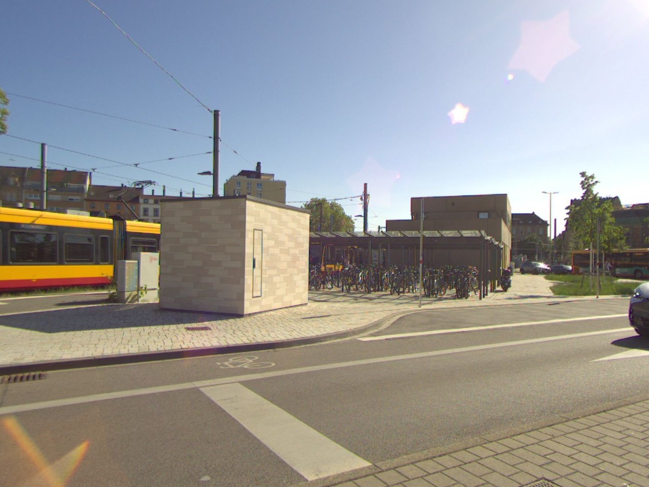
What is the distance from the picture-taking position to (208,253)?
38.4ft

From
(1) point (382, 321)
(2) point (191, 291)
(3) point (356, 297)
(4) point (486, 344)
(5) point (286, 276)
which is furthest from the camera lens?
(3) point (356, 297)

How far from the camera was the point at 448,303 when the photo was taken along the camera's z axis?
47.4 ft

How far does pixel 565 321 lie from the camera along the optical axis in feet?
37.7

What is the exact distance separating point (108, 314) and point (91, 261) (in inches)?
446

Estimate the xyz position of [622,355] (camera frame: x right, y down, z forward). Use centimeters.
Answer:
(447, 162, 711)

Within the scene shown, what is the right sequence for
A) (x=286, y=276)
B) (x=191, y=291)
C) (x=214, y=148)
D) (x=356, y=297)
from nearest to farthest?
(x=191, y=291) → (x=286, y=276) → (x=356, y=297) → (x=214, y=148)

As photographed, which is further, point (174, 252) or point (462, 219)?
point (462, 219)

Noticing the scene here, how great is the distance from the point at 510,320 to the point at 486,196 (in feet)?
118

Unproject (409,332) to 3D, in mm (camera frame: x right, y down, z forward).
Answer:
(1682, 1708, 9330)

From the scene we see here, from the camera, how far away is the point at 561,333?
9.36 metres

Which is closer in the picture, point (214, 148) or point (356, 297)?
point (356, 297)

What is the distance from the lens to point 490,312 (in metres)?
12.9

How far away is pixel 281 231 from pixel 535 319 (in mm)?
6941

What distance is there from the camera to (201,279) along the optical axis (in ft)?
38.6

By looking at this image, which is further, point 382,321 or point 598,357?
point 382,321

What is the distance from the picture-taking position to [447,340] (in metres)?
8.46

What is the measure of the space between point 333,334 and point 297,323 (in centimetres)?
107

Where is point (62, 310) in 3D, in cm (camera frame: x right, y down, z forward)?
(-633, 155, 1101)

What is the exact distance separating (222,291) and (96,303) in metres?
3.69

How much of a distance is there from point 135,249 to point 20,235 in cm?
993

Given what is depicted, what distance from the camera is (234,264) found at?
11.4 meters

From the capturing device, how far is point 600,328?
10.1 meters
